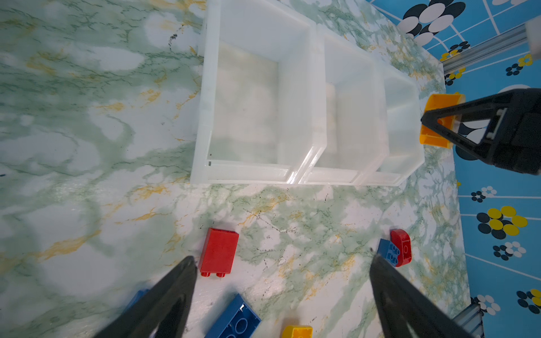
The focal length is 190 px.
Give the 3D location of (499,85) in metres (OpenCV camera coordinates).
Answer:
(0.662, -0.204, 0.574)

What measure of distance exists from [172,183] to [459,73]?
91.5 cm

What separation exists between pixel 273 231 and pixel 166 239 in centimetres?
12.3

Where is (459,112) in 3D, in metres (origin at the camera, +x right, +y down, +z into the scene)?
(0.196, -0.046, 0.209)

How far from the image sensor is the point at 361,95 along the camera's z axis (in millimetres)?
297

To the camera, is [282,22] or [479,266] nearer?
[282,22]

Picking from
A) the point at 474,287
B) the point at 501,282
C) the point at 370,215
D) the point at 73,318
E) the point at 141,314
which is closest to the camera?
the point at 141,314

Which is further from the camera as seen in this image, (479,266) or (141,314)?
(479,266)

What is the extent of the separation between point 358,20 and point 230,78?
34.2 cm

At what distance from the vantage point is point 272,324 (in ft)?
0.775

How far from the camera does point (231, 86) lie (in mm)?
242

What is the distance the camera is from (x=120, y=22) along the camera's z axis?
191 millimetres

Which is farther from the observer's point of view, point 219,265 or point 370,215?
point 370,215

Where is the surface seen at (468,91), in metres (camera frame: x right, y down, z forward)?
(0.625, -0.204, 0.634)

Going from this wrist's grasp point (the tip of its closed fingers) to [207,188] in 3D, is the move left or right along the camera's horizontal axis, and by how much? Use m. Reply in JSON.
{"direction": "left", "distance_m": 0.085}

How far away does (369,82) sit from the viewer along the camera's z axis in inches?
11.28

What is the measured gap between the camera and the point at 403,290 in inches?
2.80

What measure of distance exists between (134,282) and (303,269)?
0.196 meters

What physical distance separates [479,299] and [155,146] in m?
0.877

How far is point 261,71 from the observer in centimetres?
26.7

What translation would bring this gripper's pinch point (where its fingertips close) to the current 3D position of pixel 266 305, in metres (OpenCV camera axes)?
(-0.019, 0.122, 0.141)

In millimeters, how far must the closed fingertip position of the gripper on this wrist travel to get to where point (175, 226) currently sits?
151

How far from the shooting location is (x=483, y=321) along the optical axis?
0.540 m

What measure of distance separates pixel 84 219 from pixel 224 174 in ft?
0.395

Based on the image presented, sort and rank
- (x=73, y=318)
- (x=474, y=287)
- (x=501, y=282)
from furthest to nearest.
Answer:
(x=474, y=287)
(x=501, y=282)
(x=73, y=318)

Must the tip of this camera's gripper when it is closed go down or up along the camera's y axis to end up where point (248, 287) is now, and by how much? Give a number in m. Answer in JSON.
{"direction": "down", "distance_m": 0.096}

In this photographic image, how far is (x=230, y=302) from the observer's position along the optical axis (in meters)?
0.215
